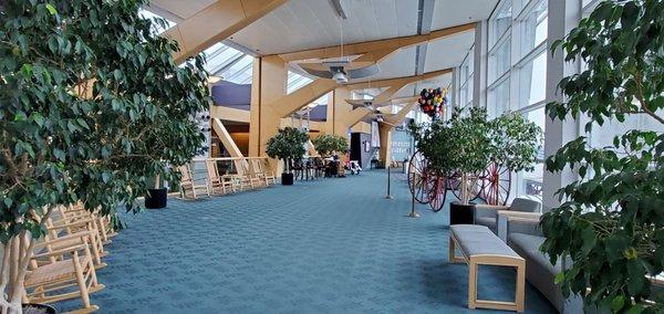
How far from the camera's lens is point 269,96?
49.3 feet

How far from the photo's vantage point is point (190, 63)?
268cm

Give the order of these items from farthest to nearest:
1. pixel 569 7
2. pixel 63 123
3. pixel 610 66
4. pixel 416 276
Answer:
pixel 569 7, pixel 416 276, pixel 63 123, pixel 610 66

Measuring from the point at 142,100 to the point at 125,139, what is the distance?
25cm

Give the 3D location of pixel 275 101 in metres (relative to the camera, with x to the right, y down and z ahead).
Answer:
(-1.90, -1.86, 15.01)

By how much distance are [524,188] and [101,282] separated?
725 centimetres

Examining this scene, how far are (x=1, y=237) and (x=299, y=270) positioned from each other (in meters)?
2.70

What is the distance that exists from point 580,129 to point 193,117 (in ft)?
13.2

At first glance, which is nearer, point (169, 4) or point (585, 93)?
point (585, 93)

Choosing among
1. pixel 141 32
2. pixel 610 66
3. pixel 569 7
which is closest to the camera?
pixel 610 66

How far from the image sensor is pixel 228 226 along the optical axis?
21.8 ft

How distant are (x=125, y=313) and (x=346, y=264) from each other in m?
2.08

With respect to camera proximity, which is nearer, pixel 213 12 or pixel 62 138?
pixel 62 138

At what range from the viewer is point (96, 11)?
206 centimetres

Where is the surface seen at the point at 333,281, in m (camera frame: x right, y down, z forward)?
(0.01, 1.09, 3.93)

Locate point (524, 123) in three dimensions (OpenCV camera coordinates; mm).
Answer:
(2559, -450, 6012)

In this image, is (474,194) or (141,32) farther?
(474,194)

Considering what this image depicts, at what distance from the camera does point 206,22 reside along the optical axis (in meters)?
8.55

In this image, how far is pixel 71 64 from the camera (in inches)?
81.4

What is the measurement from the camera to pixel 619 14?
1157mm

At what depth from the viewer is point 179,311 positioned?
3.21 m

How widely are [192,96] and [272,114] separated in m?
12.5

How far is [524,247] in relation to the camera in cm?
412
